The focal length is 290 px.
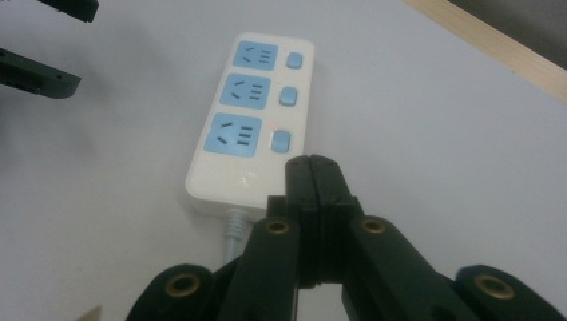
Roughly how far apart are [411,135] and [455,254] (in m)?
0.10

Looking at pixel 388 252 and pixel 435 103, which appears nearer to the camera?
pixel 388 252

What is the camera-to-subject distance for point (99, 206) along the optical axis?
195 mm

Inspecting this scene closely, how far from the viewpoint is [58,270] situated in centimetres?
17.3

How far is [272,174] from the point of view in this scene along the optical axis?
185mm

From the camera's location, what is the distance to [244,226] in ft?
0.58

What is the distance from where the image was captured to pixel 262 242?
0.224ft

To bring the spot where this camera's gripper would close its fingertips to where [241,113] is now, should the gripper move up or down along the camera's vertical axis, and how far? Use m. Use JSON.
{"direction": "up", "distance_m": 0.043}

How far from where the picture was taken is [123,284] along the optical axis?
0.564 feet

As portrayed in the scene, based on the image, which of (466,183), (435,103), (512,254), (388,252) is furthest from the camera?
(435,103)

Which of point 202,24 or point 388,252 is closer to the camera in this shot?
point 388,252

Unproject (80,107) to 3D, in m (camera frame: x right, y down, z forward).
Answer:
(-0.165, -0.044, 0.236)

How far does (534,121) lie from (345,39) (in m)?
0.19

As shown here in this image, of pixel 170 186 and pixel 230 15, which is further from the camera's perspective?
pixel 230 15

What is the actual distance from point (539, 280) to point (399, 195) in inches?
4.01

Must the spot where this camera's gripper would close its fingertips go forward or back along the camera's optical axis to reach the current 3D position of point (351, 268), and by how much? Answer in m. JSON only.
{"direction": "back", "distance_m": 0.039}

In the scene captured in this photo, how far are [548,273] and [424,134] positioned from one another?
126 millimetres

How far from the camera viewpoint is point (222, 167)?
18.5 centimetres

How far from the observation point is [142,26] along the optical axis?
29.5cm

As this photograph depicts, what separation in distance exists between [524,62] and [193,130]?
0.38 metres

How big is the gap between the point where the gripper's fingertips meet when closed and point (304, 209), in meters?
0.03

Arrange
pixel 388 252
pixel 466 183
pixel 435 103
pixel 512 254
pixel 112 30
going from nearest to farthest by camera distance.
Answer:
pixel 388 252 → pixel 512 254 → pixel 466 183 → pixel 435 103 → pixel 112 30

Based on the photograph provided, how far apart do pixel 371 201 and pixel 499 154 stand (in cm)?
12.7

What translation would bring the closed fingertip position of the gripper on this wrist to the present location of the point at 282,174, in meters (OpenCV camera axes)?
(-0.009, 0.000, 0.073)

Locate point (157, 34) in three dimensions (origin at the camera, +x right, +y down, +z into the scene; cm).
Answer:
(-12.6, -12.8, 29.0)

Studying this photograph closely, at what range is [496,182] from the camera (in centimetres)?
22.8

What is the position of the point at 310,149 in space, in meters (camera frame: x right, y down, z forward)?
(0.023, -0.010, 0.232)
